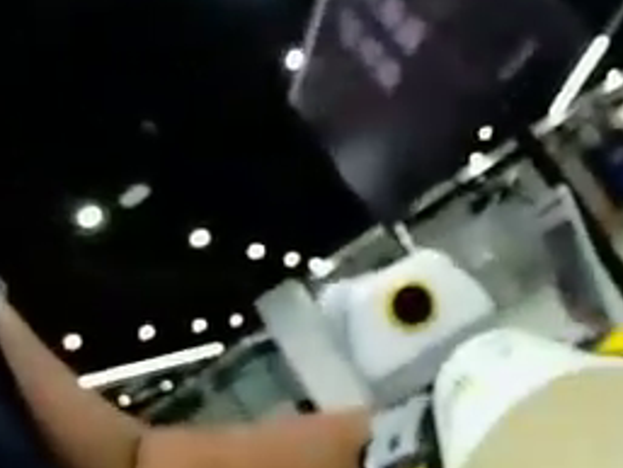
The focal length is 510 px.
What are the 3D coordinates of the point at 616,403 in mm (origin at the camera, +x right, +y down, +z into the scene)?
(81, 47, 116)

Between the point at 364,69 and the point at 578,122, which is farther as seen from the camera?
the point at 578,122

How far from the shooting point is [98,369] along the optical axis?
22.073 ft

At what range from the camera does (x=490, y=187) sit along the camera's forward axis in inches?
276.03

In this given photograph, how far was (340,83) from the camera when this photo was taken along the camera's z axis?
2.841 feet

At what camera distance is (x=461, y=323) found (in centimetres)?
24.8

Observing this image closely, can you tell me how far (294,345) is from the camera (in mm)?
7757

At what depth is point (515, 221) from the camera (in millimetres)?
6859

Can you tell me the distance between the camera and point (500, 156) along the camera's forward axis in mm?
6969

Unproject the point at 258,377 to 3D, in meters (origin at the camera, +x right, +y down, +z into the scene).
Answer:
(-0.897, 2.207, 7.853)

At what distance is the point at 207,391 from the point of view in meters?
7.847

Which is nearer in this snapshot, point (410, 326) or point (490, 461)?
point (490, 461)

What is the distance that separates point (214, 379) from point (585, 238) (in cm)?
791.5

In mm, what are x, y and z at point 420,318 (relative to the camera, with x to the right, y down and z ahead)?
(54, 42, 250)

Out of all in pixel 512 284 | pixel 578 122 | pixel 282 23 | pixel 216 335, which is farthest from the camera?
pixel 216 335

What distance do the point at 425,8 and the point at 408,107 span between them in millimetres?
173

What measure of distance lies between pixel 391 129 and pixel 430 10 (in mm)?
237

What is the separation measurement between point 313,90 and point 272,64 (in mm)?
2775

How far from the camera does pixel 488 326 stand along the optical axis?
251 millimetres

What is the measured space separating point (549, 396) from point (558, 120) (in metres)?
6.838

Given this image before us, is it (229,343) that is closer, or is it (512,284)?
(512,284)

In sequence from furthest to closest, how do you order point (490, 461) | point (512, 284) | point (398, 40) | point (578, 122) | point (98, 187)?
point (512, 284), point (578, 122), point (98, 187), point (398, 40), point (490, 461)

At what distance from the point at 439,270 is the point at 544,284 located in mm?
7182
